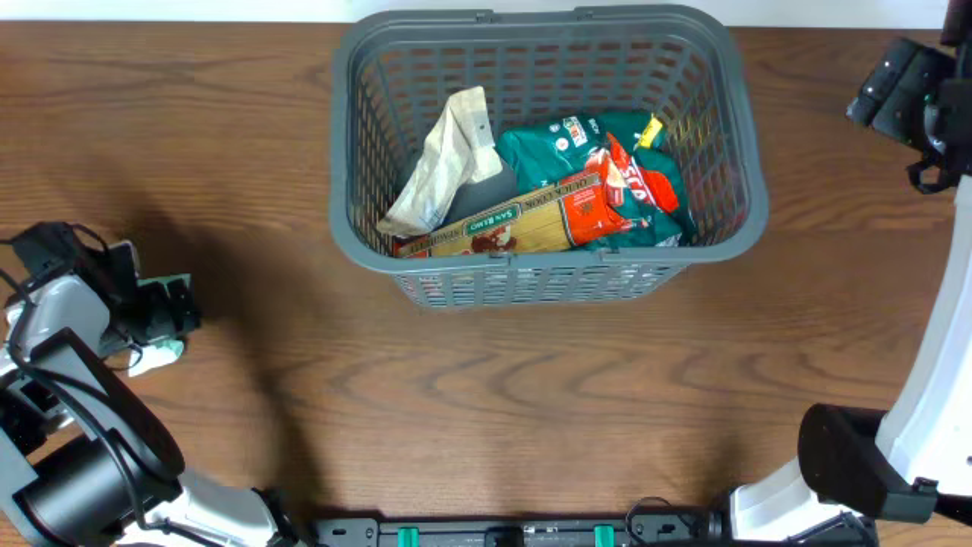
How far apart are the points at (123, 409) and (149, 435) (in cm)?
2.6
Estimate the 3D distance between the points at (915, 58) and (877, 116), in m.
0.045
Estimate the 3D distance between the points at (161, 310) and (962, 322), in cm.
77.7
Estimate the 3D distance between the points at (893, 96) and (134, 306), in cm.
75.6
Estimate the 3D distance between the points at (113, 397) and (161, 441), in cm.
5.1
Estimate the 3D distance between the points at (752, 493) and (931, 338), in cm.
29.7
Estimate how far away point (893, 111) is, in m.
0.513
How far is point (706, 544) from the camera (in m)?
0.714
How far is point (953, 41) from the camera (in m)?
0.410
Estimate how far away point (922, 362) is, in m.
0.419
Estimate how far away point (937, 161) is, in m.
0.505
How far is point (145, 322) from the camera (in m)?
0.796
